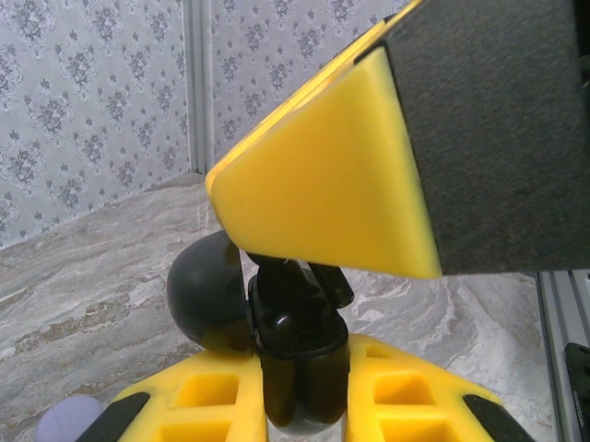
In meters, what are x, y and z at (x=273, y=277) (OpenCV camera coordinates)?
(-0.006, 0.014, 0.089)

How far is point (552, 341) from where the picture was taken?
1.475 feet

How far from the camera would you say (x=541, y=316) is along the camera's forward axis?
1.628 ft

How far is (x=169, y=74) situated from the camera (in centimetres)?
72.8

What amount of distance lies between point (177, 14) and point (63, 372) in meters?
0.66

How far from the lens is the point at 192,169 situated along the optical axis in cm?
86.7

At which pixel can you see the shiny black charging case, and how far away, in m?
(295, 332), 0.076 m

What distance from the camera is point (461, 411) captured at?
0.186 feet

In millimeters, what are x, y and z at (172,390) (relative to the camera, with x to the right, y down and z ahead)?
(-22, 30, 63)

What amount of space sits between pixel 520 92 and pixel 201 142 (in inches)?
33.40

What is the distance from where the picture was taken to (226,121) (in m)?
0.81

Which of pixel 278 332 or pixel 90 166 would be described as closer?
pixel 278 332

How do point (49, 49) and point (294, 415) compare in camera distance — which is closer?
point (294, 415)

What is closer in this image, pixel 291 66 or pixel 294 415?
pixel 294 415

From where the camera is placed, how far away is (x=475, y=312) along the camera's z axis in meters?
0.49

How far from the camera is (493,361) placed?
16.27 inches

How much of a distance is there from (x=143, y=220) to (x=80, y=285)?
178 mm

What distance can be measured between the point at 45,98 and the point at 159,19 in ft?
0.88
